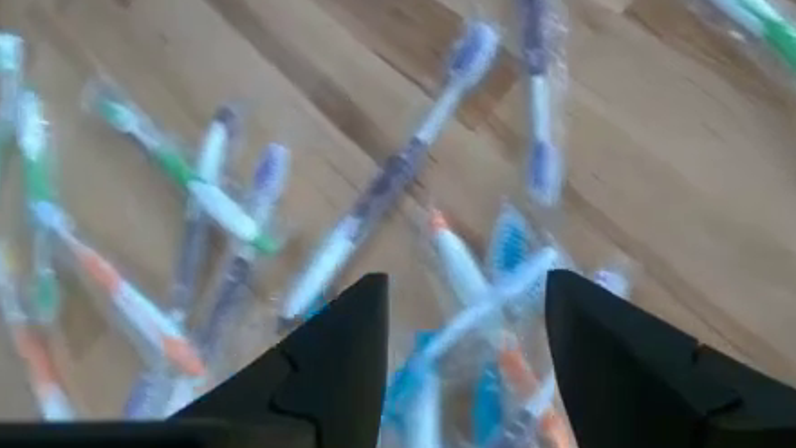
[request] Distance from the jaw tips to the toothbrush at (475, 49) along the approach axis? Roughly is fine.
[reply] 21 centimeters or so.
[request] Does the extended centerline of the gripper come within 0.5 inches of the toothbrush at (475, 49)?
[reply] no
